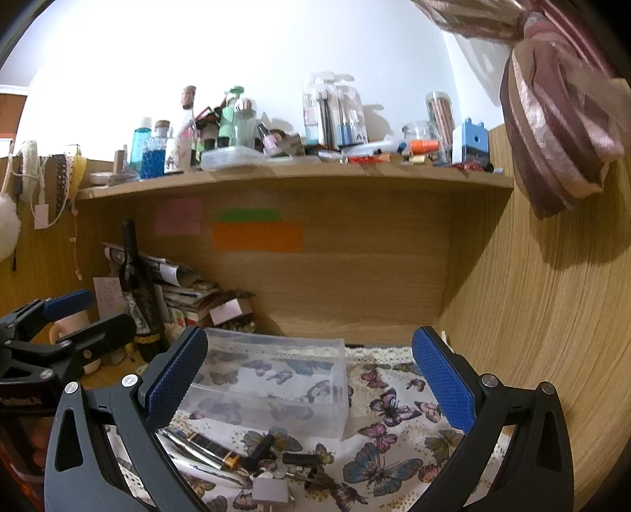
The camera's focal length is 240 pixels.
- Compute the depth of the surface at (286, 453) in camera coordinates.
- Roughly 239 mm from the viewpoint.
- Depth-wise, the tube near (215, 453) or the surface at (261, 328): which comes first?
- The tube near (215, 453) is closer to the camera.
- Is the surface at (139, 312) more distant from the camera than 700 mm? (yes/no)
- no
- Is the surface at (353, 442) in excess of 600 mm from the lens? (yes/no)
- no
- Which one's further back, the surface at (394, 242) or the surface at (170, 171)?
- The surface at (394, 242) is further.
